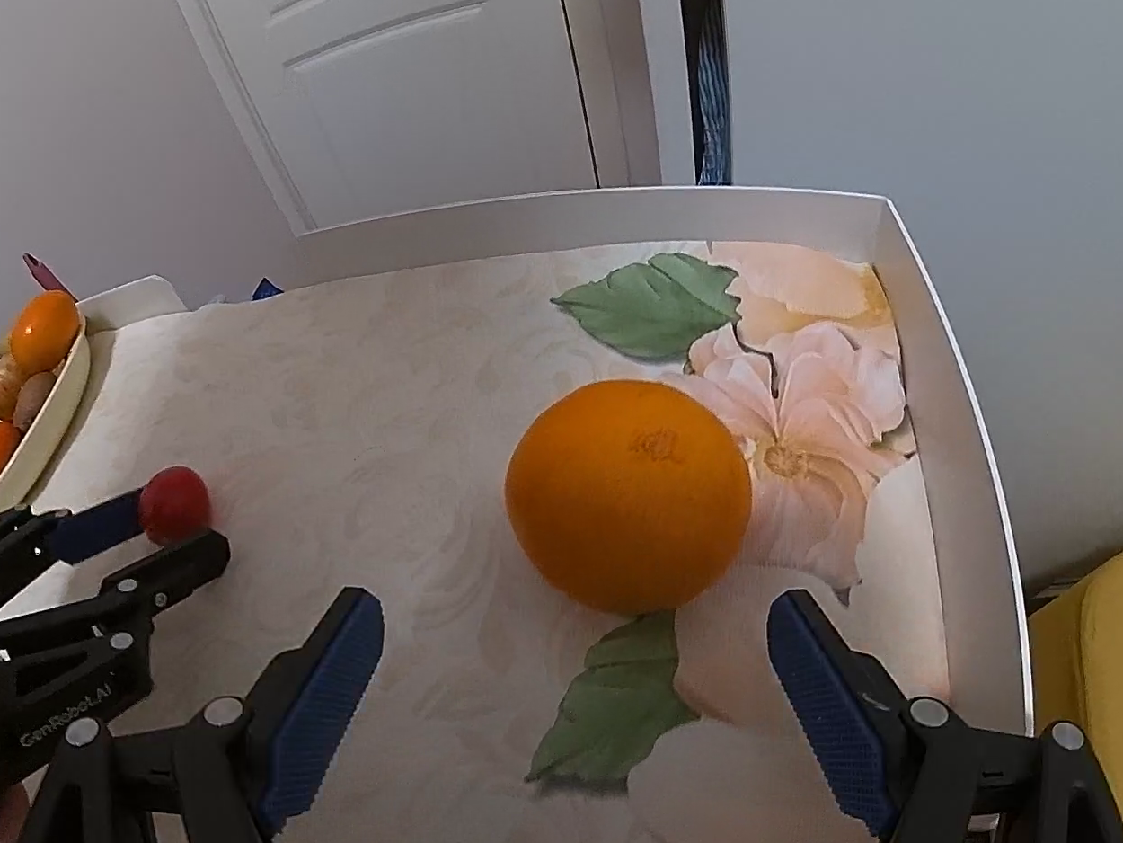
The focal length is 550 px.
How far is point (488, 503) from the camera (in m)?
0.167
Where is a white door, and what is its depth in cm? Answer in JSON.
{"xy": [408, 17], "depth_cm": 78.1}
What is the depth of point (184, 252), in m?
0.918
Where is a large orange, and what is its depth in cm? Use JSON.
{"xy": [628, 498], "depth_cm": 11.4}
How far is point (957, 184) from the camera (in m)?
0.214
